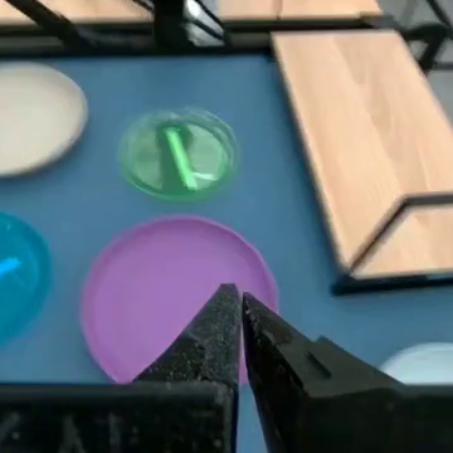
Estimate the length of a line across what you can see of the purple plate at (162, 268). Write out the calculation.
True size ≈ 19.4 cm
Edges: (82, 328), (253, 247)
Size in pixels = √((253 − 82)² + (328 − 247)²) = 189 px
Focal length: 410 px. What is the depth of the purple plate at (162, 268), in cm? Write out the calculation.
Depth = focal length × true size / size in pixels = 410 × 19.4 / 189 = 42.1 cm
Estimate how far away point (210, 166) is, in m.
0.524
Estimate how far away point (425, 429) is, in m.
0.036
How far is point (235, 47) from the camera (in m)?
0.634
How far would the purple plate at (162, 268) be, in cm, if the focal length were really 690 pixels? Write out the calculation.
Depth = focal length × true size / size in pixels = 690 × 19.4 / 189 = 70.8 cm
